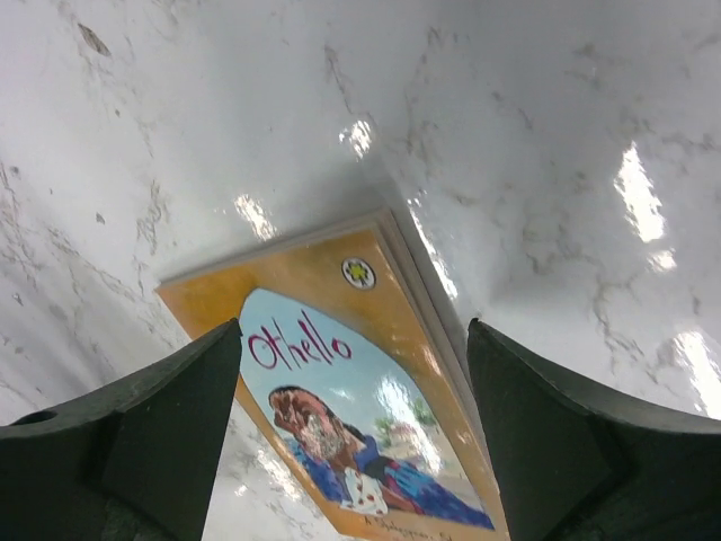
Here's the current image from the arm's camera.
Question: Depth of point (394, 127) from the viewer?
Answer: That's 137 millimetres.

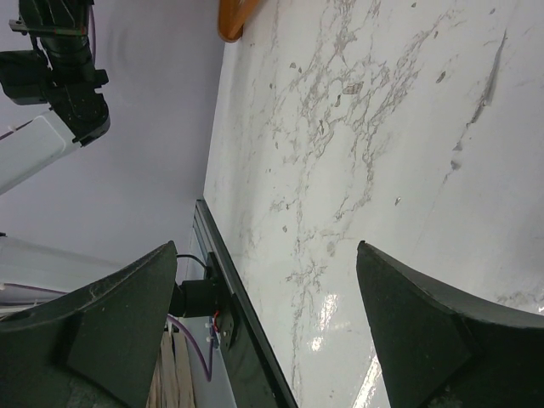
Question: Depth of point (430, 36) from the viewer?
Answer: That's 201 millimetres.

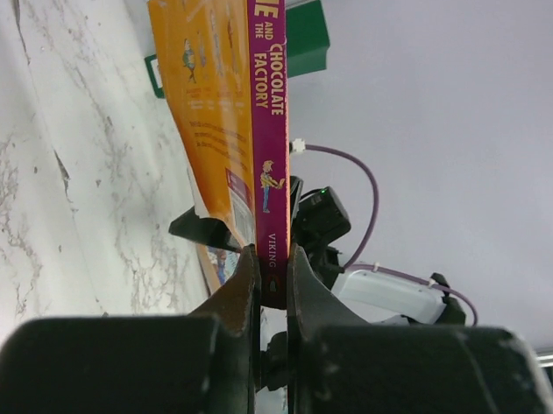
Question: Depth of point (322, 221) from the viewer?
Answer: That's 483 millimetres.

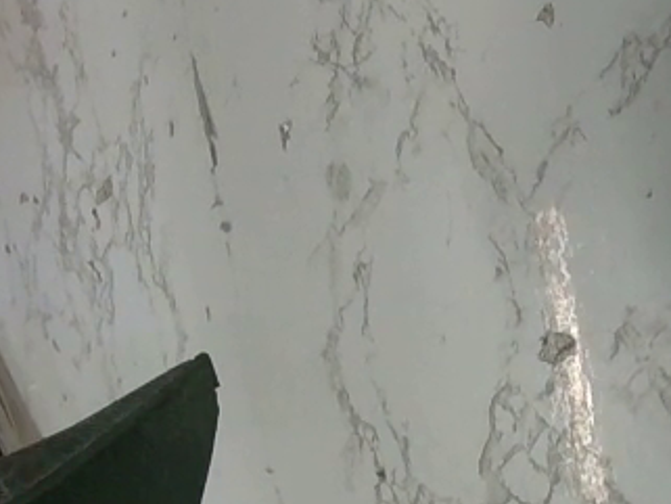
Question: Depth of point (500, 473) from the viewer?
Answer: That's 228 millimetres.

